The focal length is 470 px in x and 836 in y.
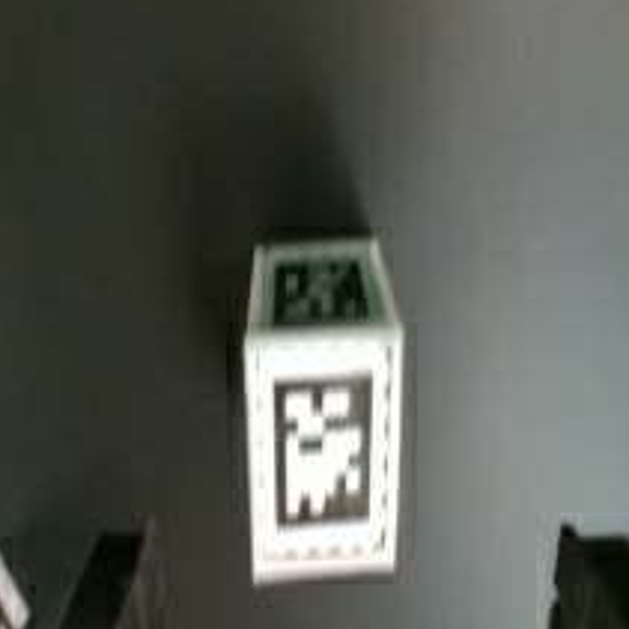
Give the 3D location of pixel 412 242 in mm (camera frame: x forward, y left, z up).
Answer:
(119, -25, 10)

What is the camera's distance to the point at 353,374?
0.305 feet

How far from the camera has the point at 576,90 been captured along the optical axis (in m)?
0.11

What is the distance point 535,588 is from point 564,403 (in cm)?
3.7

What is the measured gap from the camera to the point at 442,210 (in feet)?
0.39

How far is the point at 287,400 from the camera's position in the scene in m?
0.09

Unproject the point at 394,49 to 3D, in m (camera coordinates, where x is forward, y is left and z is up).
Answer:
(0.109, -0.019, 0.035)

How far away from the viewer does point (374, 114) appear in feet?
0.37

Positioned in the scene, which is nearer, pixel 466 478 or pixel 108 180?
pixel 108 180

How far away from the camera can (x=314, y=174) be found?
0.375 ft

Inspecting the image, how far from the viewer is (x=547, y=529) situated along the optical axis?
0.463 ft

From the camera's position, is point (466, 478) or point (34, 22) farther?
point (466, 478)

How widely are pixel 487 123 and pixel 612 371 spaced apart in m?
0.06

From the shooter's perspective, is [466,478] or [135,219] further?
[466,478]

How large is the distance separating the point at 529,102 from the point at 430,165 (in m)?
0.03

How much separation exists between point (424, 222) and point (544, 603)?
0.08 metres

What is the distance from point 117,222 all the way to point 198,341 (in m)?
0.03

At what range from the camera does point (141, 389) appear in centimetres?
12.4

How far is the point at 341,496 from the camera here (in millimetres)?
98

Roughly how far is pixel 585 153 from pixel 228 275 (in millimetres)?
91

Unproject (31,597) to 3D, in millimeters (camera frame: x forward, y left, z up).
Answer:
(136, 80, -45)
